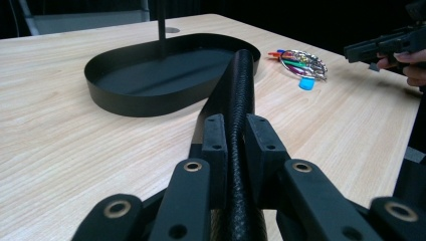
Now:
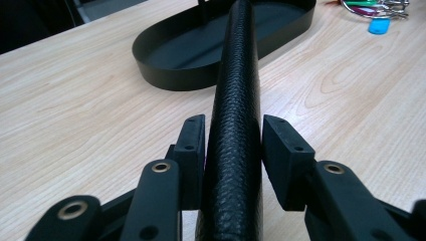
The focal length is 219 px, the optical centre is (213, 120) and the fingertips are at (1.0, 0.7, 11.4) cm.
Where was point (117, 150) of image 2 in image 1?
[47, 170]
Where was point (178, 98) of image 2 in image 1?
[126, 123]
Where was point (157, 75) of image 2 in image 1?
[107, 98]
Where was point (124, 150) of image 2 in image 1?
[56, 171]
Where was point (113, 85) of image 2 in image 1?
[55, 102]
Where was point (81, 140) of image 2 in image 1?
[3, 157]
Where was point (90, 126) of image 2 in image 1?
[19, 142]
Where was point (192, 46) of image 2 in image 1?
[148, 76]
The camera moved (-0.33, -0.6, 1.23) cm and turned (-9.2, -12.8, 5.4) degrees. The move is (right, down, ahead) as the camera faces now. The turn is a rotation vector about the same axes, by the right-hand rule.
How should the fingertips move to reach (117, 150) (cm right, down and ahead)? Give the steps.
In image 1: (47, 170)
Lens distortion: small
Without the rotation = (47, 170) rotated by (9.2, 12.8, -5.4) degrees = (120, 141)
Disparity in y = 141 - 150 = -9 px, too small to triangulate
Depth by eye: about 21.0 cm
Right of the camera = (x - centre x) * depth / focal length = (117 - 213) * 21.0 / 219 = -9.2 cm
Down from the camera = (y - centre y) * depth / focal length = (150 - 120) * 21.0 / 219 = 2.9 cm
From the fingertips = (right, down, depth) - fingertips = (-9.2, 2.9, 21.0) - (1.0, 0.7, 11.4) = (-10.2, 2.2, 9.6) cm
Between the fingers? no
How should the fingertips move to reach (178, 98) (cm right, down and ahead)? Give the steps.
In image 1: (126, 123)
Lens distortion: small
Without the rotation = (126, 123) rotated by (9.2, 12.8, -5.4) degrees = (177, 94)
Disparity in y = 94 - 98 = -4 px, too small to triangulate
Depth by eye: about 25.2 cm
Right of the camera = (x - centre x) * depth / focal length = (178 - 213) * 25.2 / 219 = -4.0 cm
Down from the camera = (y - centre y) * depth / focal length = (98 - 120) * 25.2 / 219 = -2.5 cm
From the fingertips = (right, down, depth) - fingertips = (-4.0, -2.5, 25.2) - (1.0, 0.7, 11.4) = (-5.0, -3.2, 13.8) cm
Between the fingers? no
